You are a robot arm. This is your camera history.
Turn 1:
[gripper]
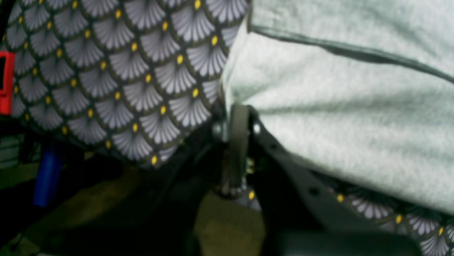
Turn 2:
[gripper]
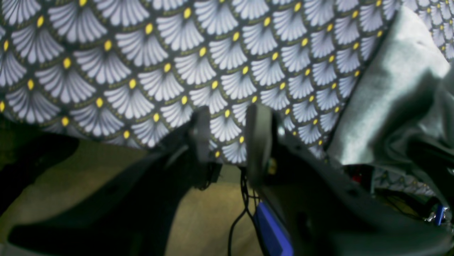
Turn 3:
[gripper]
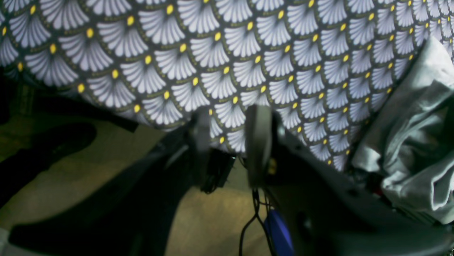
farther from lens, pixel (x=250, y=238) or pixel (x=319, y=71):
pixel (x=250, y=238)
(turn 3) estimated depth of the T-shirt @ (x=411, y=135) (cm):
20.5
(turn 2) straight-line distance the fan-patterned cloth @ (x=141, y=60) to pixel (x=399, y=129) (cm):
24.9
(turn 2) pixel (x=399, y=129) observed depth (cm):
19.6
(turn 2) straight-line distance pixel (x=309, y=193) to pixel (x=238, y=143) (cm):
11.2
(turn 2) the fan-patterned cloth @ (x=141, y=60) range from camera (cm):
13.4
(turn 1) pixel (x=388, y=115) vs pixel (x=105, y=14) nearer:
pixel (x=388, y=115)
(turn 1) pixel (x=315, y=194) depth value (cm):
6.2
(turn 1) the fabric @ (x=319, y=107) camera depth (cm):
11.6
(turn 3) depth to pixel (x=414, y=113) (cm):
19.3
